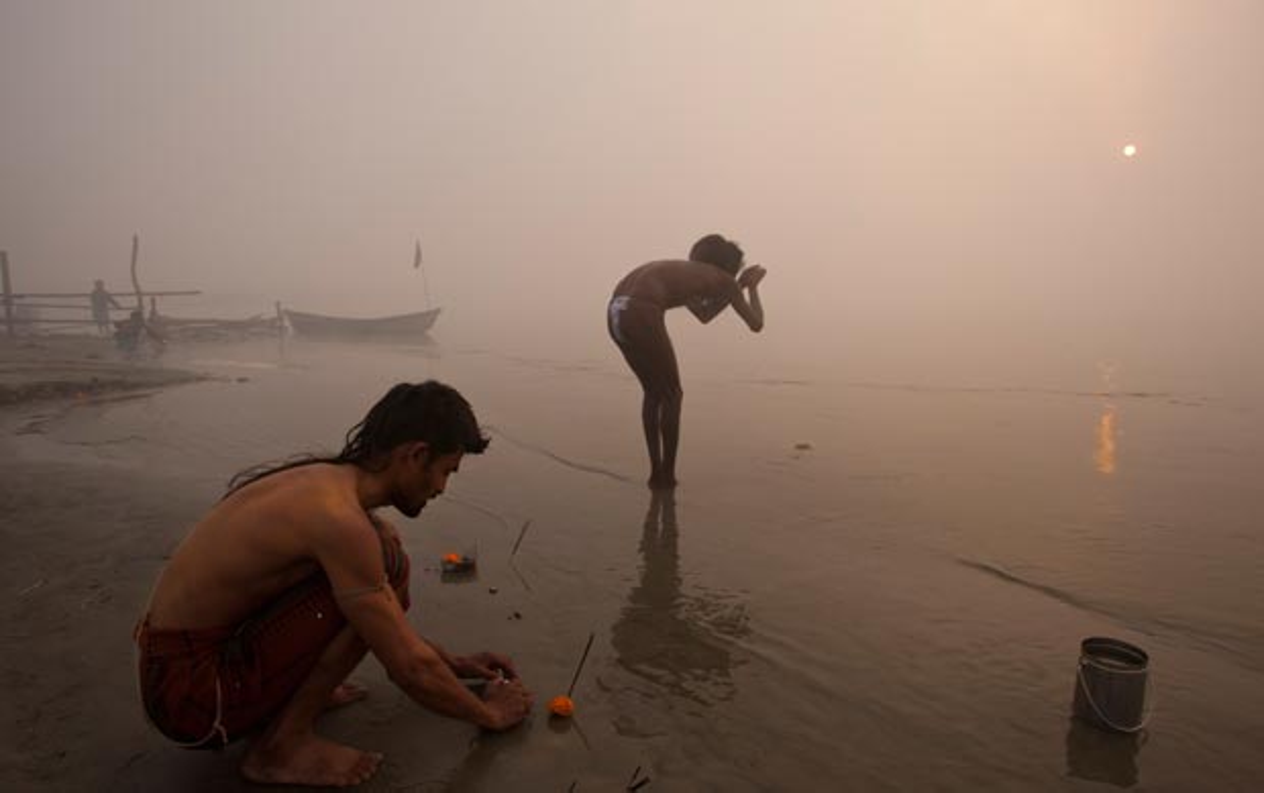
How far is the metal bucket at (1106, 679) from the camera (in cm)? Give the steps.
Opposite edges: (1112, 637), (1112, 732)
True span ≈ 33.2 cm
Apparent span = 732 - 637 = 95 px
Focal length ≈ 760 px
Distance from the camera = focal length · true span / apparent span = 760 · 33.2 / 95 = 265.6 cm
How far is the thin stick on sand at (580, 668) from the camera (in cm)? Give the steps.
Opposite edges: (594, 631), (568, 695)
True span ≈ 29.1 cm
Apparent span = √((594 - 568)² + (695 - 631)²) = 69 px
Distance from the camera = focal length · true span / apparent span = 760 · 29.1 / 69 = 320.5 cm
